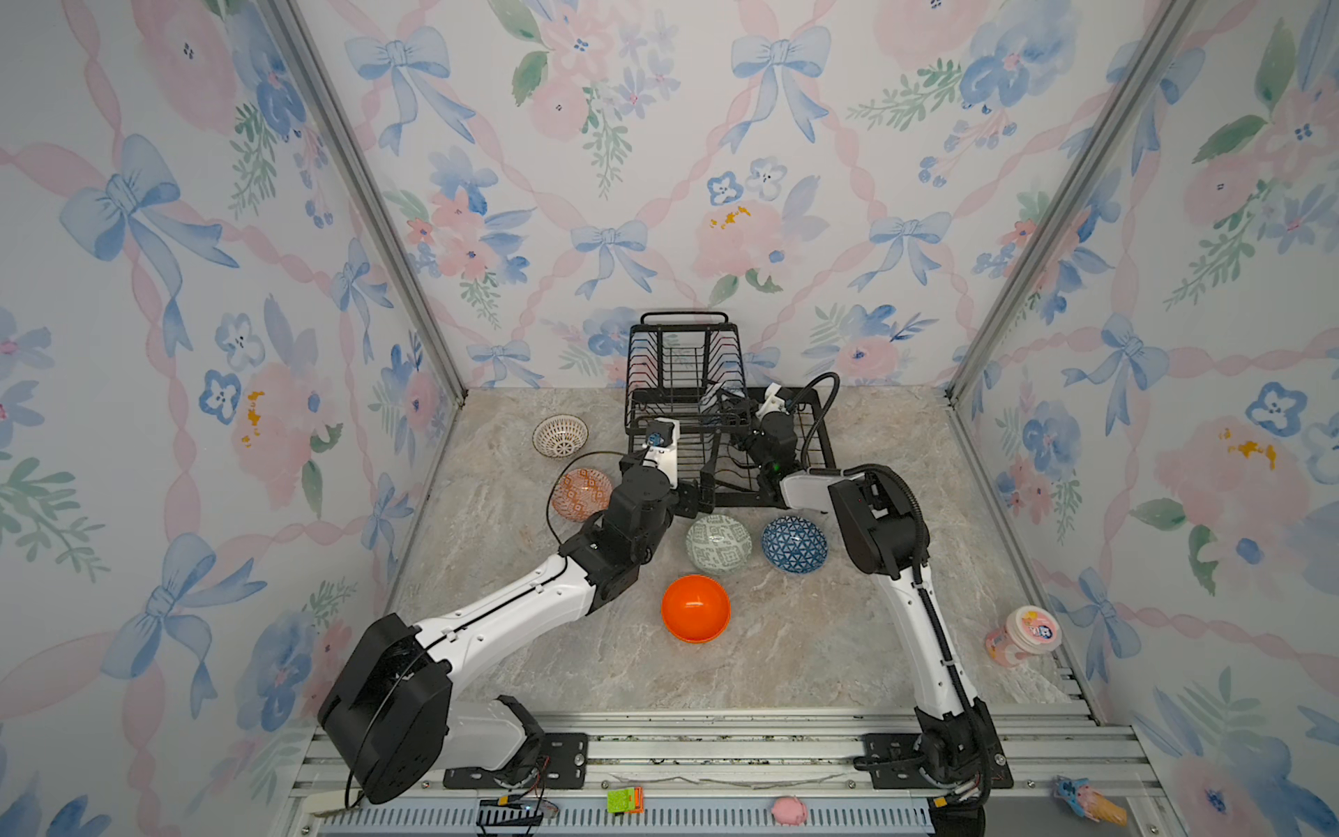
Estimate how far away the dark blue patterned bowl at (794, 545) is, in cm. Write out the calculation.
True size ≈ 12.0 cm
Opposite edges: (760, 545), (828, 545)
Apparent size = 828 - 760 = 68 px
Focal length ≈ 520 px
Depth = focal length · true size / apparent size = 520 · 12.0 / 68 = 91.8 cm
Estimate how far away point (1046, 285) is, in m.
0.968
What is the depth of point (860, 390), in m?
1.231
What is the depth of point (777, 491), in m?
0.898
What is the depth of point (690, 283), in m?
1.049
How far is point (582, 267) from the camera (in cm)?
102.1
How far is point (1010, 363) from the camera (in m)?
1.075
